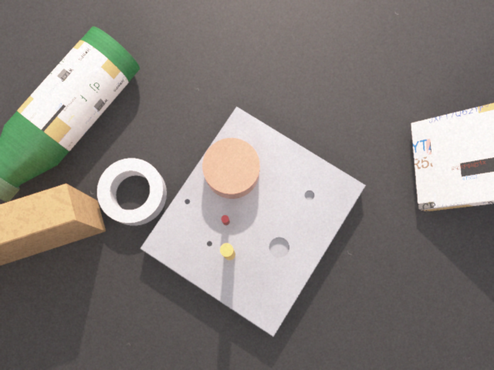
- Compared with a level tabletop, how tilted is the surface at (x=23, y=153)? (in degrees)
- 33°
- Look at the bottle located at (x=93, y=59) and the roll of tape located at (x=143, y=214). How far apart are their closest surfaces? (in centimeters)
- 3.3 cm
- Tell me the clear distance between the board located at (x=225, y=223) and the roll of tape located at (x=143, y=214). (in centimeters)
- 0.7 cm
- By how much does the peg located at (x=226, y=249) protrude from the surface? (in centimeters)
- 5.2 cm
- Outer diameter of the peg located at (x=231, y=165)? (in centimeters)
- 4.3 cm
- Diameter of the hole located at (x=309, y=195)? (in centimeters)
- 0.8 cm
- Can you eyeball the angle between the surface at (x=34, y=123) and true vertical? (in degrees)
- 83°
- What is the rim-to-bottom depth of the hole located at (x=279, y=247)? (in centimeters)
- 0.4 cm
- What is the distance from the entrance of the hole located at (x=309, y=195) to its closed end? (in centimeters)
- 0.4 cm
